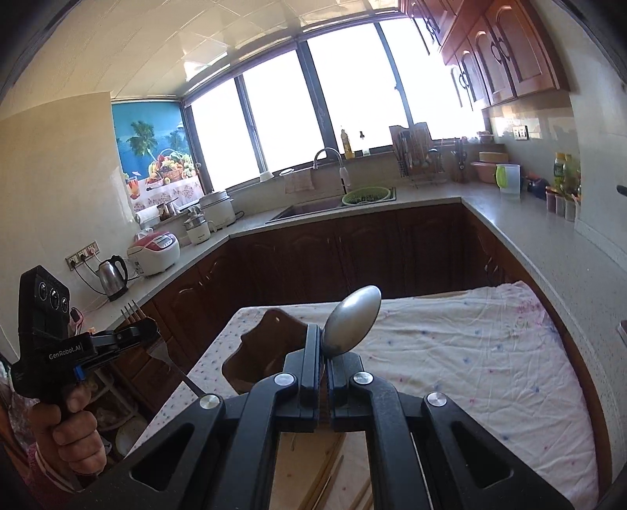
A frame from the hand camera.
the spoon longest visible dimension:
4.0 cm.
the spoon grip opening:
1.9 cm.
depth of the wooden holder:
31.5 cm.
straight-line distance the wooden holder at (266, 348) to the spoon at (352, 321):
24.5 cm.
